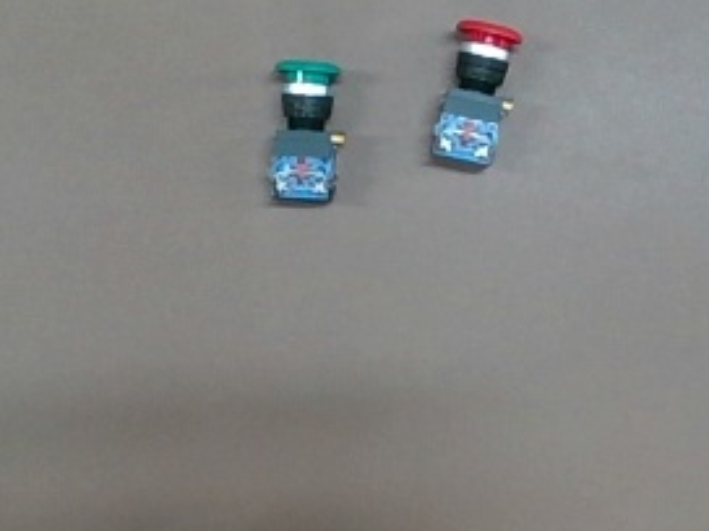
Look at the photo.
**Question:** How far does the camera sit from the spot at pixel (533, 399)?
**Answer:** Approximately 24 inches.

**Question:** depth from camera for the spot at pixel (423, 230)
**Answer:** Roughly 24 inches from the viewpoint.

**Question:** What is the depth value of the spot at pixel (149, 425)?
**Answer:** Its depth is about 25 inches.

**Question:** the camera and the spot at pixel (506, 232) less than 12 inches apart?
**Answer:** No

